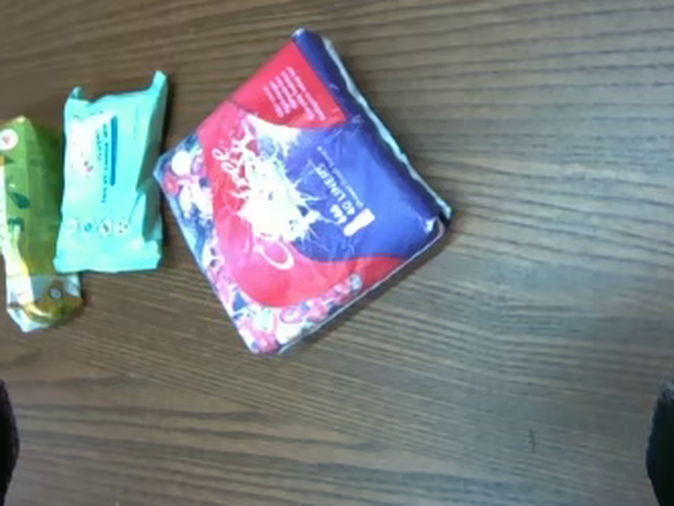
moving the crinkled teal packet at (112, 219) right: does that increase its distance from the gripper? Return a boolean. Answer: False
In image terms, is the needed movement of the green packet at (17, 152) to the left or to the right to align it with the gripper? Answer: right
